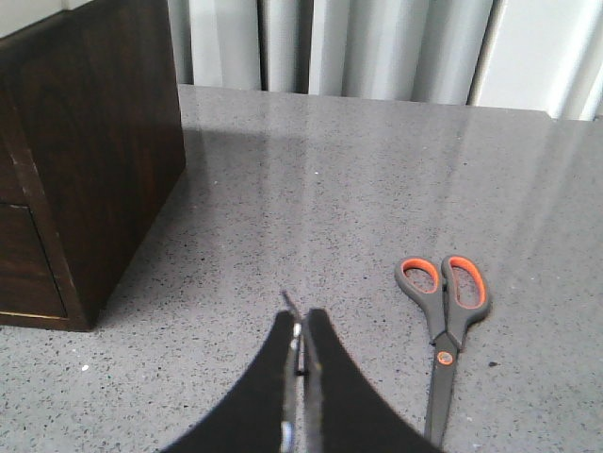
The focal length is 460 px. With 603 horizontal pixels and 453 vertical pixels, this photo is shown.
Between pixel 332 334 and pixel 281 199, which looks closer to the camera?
pixel 332 334

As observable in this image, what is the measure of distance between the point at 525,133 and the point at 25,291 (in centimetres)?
62.6

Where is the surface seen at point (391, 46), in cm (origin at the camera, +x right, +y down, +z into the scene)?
(13.0, -25.4, 69.6)

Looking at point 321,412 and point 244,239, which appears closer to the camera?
point 321,412

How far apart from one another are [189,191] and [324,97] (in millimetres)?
317

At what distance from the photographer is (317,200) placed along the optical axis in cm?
50.3

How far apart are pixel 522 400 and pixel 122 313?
11.80 inches

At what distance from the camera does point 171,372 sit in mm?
324

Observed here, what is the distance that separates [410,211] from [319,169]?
0.411ft

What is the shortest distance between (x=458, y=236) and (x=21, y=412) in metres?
0.387

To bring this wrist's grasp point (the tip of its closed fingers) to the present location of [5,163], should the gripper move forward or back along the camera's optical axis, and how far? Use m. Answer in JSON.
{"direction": "forward", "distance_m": 0.142}

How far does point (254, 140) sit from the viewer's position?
60.9cm

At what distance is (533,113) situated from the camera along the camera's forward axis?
70.9cm

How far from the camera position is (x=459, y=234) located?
46.4 cm

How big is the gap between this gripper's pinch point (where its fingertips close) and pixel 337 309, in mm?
266

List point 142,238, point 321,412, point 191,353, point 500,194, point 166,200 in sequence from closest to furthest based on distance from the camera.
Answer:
point 321,412 → point 191,353 → point 142,238 → point 166,200 → point 500,194

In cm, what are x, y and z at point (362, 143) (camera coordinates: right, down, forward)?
(7.6, -9.7, 61.4)

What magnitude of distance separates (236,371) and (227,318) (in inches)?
1.92

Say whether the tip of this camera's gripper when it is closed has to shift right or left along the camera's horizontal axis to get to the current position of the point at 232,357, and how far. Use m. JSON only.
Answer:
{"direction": "left", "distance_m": 0.054}

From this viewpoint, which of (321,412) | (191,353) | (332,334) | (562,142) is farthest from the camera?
(562,142)

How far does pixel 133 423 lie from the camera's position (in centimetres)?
29.4

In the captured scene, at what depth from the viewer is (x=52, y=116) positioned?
27.2 centimetres

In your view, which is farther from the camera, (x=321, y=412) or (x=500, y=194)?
(x=500, y=194)

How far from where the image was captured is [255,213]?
18.84 inches

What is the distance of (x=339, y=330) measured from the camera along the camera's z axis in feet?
1.184

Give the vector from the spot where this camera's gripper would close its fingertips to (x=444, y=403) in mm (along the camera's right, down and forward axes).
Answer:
(92, 93, 193)

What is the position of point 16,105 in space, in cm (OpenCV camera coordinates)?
(-14.9, -5.7, 24.1)
